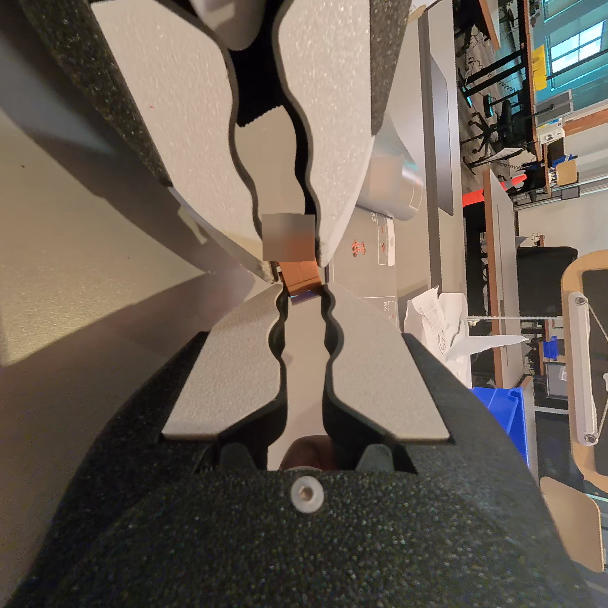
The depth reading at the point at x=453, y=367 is 0.40 metres.
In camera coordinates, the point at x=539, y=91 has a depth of 3.68 metres.
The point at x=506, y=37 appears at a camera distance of 3.93 metres.
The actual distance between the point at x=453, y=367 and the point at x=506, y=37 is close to 5.90 metres.
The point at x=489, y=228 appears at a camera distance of 1.43 metres.
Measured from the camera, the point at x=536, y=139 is 3.20 metres away.
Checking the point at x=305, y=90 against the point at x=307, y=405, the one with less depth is the point at x=305, y=90.
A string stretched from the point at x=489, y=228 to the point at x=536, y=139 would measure 2.92 metres.
